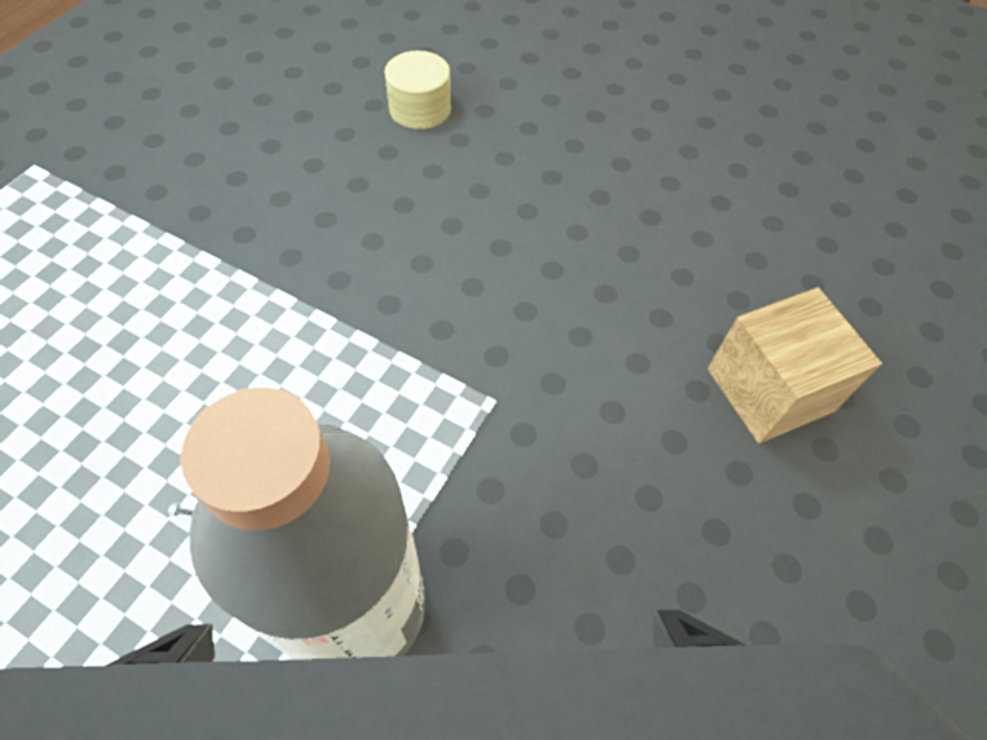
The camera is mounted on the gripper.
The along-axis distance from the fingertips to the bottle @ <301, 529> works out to 4 centimeters.
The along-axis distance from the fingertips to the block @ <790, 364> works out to 18 centimeters.
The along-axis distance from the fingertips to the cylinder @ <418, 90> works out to 32 centimeters.
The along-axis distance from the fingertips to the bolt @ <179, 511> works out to 18 centimeters.
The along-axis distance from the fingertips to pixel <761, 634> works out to 15 centimeters.
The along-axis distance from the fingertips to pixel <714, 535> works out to 18 centimeters.
